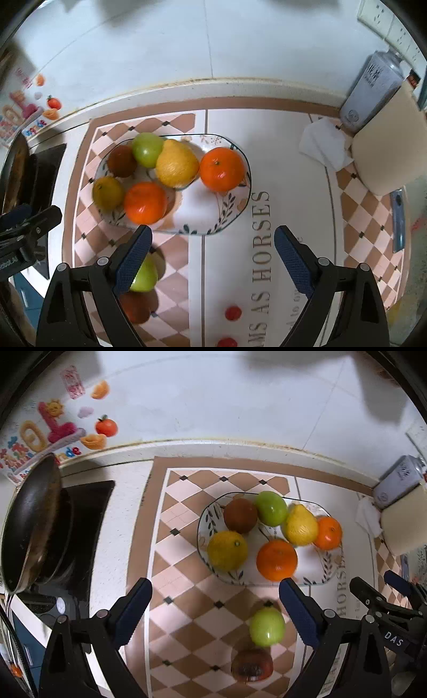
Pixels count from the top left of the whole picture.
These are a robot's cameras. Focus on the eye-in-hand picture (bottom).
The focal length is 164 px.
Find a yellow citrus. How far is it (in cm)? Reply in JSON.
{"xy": [227, 549], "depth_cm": 21.6}
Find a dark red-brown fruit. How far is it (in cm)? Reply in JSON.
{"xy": [240, 515], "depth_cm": 23.9}
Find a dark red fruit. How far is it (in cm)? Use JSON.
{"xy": [252, 667], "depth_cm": 16.4}
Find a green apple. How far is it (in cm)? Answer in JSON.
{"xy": [271, 508], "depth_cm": 24.4}
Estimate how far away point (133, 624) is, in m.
0.078
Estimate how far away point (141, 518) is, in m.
0.299
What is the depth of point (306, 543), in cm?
23.8
